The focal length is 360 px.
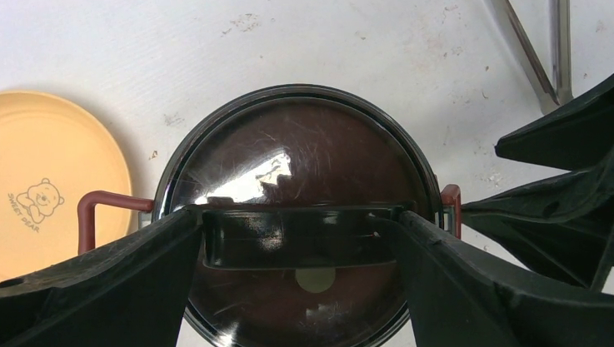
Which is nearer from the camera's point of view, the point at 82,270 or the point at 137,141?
the point at 82,270

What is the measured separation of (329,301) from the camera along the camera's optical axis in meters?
0.186

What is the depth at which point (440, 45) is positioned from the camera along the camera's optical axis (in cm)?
36.9

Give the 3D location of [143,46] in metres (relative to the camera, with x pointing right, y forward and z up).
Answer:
(-0.161, 0.356, 0.126)

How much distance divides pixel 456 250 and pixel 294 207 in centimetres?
6.6

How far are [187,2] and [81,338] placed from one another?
1.177 ft

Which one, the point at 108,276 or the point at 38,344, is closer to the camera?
the point at 38,344

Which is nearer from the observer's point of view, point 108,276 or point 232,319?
point 108,276

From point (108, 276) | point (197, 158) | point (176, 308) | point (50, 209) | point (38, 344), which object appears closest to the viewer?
point (38, 344)

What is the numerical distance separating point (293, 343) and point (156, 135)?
25.6 cm

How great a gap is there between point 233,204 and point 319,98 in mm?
67

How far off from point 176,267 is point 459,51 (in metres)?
0.356

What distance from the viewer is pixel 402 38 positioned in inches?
14.48

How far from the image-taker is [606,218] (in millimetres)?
131

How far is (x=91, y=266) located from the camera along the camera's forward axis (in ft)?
0.282

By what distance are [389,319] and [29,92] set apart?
13.97 inches

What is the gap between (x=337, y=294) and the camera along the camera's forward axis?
0.186m

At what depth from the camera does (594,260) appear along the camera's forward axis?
0.160 m

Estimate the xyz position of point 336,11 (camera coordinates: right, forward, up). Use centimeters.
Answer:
(3.0, 36.5, 16.4)

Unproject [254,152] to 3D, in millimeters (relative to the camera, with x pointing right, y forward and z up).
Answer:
(-25, 174, 10)

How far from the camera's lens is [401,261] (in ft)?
0.455

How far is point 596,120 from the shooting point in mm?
183

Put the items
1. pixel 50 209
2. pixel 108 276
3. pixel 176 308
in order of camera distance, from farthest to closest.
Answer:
pixel 50 209 > pixel 176 308 > pixel 108 276
